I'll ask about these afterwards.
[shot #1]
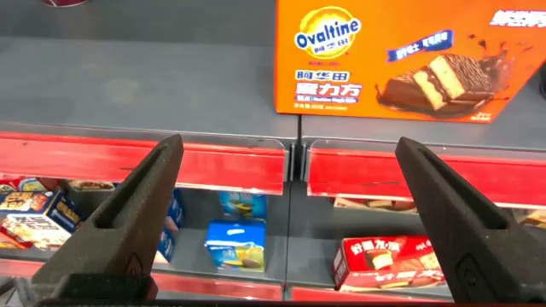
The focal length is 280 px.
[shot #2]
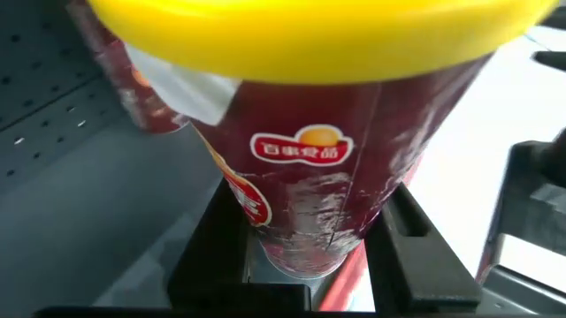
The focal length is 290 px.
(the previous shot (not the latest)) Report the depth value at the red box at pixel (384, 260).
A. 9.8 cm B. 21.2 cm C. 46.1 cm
C
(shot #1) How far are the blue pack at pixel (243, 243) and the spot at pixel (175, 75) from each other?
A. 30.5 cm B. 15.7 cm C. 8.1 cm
A
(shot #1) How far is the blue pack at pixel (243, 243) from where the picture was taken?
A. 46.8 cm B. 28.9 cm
A
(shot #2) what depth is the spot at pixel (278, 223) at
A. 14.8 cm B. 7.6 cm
B
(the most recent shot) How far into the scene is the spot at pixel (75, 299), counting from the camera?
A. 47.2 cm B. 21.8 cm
B
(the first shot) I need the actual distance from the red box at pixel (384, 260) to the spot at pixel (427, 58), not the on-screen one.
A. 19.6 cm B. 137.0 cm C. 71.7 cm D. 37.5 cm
D
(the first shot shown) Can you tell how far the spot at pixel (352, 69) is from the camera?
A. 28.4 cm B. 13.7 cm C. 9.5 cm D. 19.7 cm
D
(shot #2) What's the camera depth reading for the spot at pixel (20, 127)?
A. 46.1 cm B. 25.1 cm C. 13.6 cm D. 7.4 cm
B
